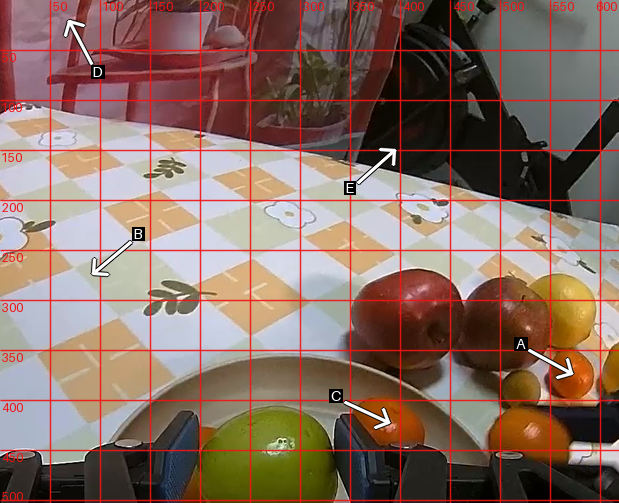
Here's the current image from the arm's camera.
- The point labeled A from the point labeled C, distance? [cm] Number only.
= 17.4
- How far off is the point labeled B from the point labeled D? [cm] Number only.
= 56.8
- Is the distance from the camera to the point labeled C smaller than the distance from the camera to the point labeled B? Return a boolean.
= True
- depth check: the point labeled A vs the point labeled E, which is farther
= point labeled E
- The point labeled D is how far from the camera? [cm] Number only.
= 64.2
